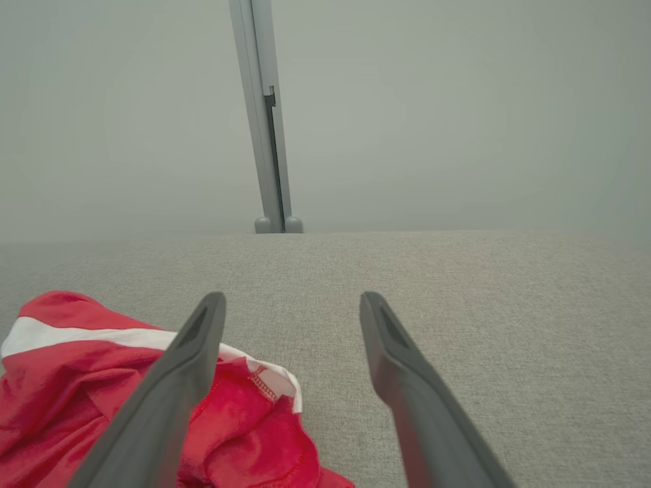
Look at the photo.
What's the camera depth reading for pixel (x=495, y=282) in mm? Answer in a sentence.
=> The distance between the camera and pixel (x=495, y=282) comes out to 338 millimeters.
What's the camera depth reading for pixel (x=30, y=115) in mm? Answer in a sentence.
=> The distance between the camera and pixel (x=30, y=115) comes out to 669 millimeters.
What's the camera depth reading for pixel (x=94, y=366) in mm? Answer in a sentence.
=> The distance between the camera and pixel (x=94, y=366) comes out to 183 millimeters.
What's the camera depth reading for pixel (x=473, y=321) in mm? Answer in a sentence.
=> The distance between the camera and pixel (x=473, y=321) comes out to 288 millimeters.
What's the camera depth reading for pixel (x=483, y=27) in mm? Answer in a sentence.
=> The distance between the camera and pixel (x=483, y=27) comes out to 580 millimeters.
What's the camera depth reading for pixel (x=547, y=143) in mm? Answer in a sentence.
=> The distance between the camera and pixel (x=547, y=143) comes out to 664 millimeters.
